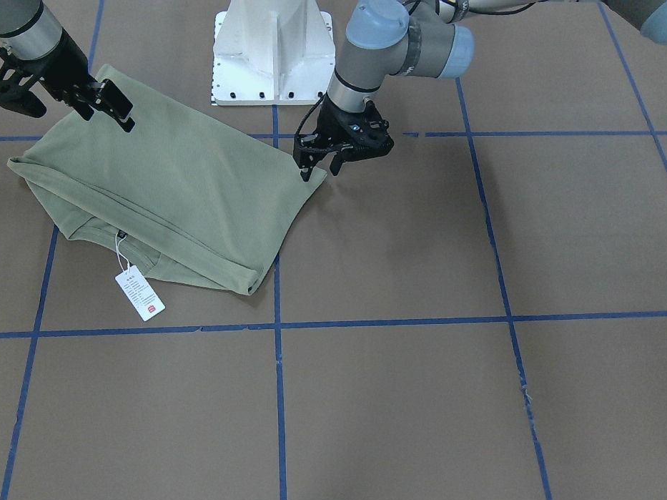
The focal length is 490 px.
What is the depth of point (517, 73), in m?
1.103
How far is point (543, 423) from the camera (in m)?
0.785
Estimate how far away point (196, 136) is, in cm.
97.3
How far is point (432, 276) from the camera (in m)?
0.886
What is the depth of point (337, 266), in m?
0.885
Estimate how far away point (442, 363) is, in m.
0.819
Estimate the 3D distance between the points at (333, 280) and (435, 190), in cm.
28.1
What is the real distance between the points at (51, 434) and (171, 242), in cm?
35.3
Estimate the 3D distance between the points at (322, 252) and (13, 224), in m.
0.559
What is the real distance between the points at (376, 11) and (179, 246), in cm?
49.3
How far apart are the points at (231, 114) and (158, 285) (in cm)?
39.5
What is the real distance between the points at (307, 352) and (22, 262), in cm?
52.0
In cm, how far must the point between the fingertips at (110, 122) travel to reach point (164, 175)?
14.1
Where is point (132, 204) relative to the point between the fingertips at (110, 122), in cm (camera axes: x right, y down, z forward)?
0.9, 12.9, 7.8
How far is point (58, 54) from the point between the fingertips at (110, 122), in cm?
16.7
